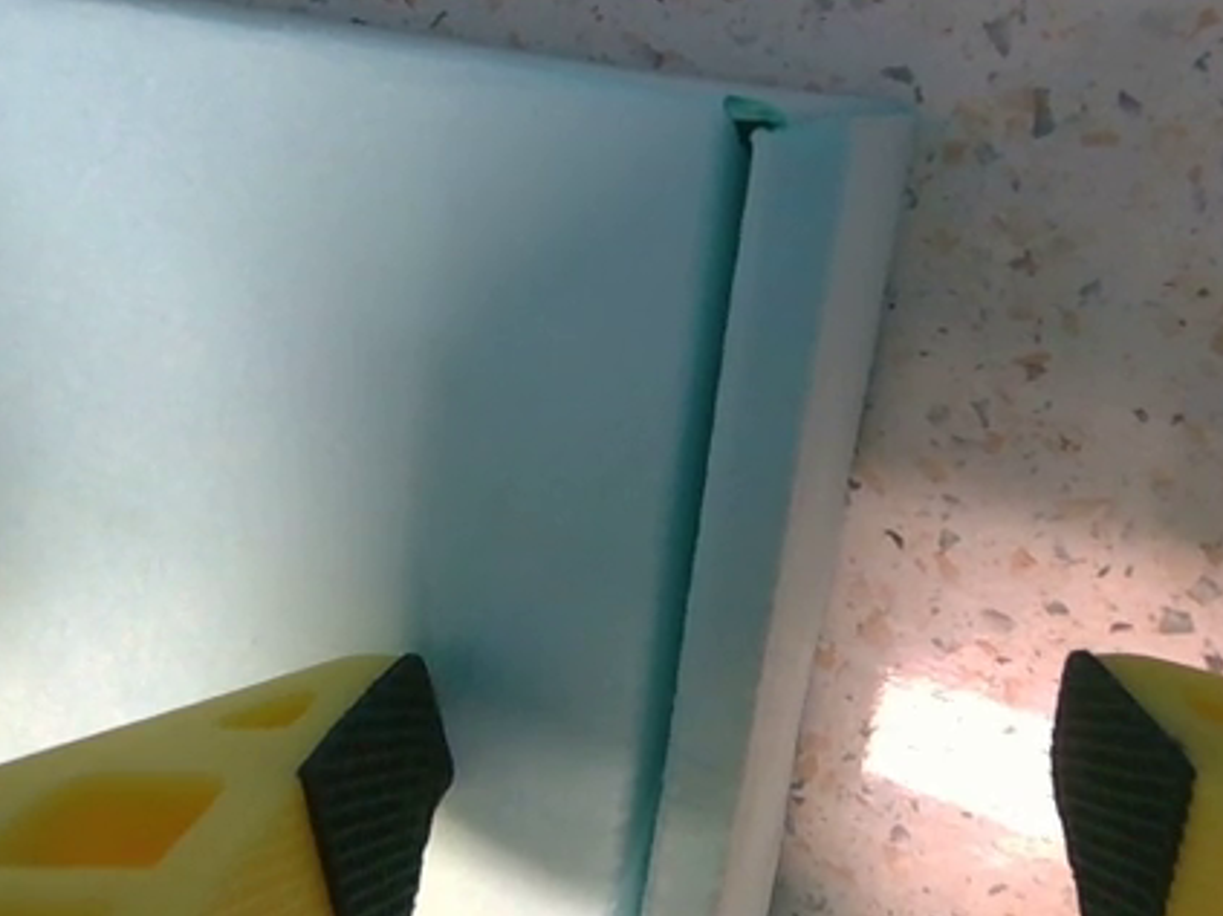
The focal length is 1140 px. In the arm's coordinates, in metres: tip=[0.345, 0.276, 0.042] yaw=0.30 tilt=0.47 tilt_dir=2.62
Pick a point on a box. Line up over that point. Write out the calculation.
Box: at (244, 351)
Going straight down, the gripper lands at: (743, 712)
Gap right in the image ≈ -0.043 m
Gap up in the image ≈ 0.029 m
Image right, in the arm's axes = (cos(yaw), sin(yaw)) = (cos(0.30), sin(0.30)) = (0.955, 0.296)
Image up, in the arm's axes = (-sin(yaw), cos(yaw)) = (-0.296, 0.955)
Move = gap right × image right + gap up × image up = -0.043 × (0.955, 0.296) + 0.029 × (-0.296, 0.955) = (-0.050, 0.015) m
Goal = tip + move = (0.345, 0.276) + (-0.050, 0.015) = (0.295, 0.291) m
Length of the move = √((-0.050)² + 0.015²) = 0.052 m
Lined up to begin with (within 0.02 m)? 0.052 ≥ 0.02, so no
